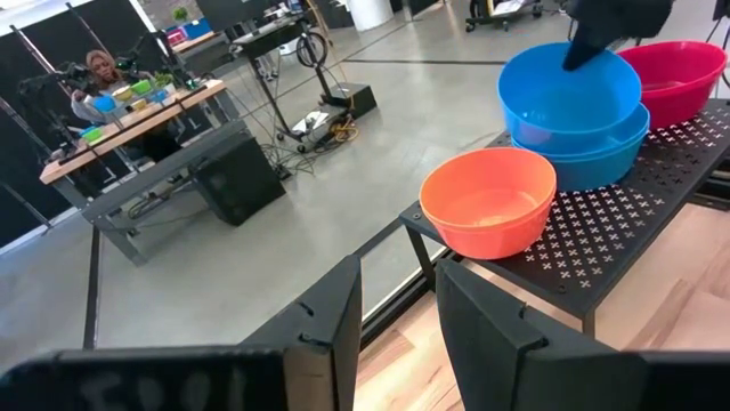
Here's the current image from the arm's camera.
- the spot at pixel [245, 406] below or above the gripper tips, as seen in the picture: below
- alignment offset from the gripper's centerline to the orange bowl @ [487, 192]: 0.112 m right / 0.059 m down
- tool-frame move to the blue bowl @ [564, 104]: 0.198 m right / 0.026 m up / 0.311 m forward
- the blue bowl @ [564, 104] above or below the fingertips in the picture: above
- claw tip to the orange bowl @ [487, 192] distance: 0.298 m
